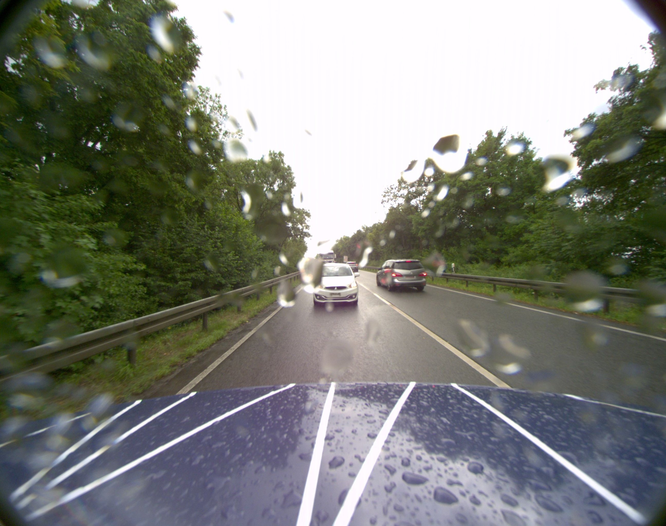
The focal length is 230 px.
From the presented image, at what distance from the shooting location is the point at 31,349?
2941mm

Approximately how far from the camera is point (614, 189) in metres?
9.83

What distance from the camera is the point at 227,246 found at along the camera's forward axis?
10355 millimetres

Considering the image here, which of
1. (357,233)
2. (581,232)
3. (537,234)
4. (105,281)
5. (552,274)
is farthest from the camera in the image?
(357,233)

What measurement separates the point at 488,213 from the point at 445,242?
13.6 feet

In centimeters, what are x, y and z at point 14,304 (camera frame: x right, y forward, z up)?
(-502, 367, -61)

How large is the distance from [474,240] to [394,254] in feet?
67.6

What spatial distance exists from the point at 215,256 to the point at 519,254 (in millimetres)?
15145

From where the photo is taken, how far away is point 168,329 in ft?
13.3

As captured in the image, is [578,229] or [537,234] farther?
[537,234]

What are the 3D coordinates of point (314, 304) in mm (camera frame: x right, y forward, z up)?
(-694, 8094, -1357)

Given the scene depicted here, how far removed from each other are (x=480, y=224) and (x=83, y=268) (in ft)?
63.2

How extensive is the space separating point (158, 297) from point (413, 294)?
995 centimetres

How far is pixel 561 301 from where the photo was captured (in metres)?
8.07

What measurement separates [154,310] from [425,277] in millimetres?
9145

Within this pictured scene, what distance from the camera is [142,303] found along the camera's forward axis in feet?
19.8

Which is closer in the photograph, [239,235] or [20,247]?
[20,247]

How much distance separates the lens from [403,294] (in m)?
11.0

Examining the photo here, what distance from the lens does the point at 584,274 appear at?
352 inches

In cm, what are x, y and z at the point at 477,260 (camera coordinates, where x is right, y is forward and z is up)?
(1050, 1719, 41)

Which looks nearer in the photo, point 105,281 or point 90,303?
point 90,303

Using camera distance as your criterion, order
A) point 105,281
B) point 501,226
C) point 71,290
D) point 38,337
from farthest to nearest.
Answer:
point 501,226 → point 105,281 → point 71,290 → point 38,337

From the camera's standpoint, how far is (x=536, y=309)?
743 cm
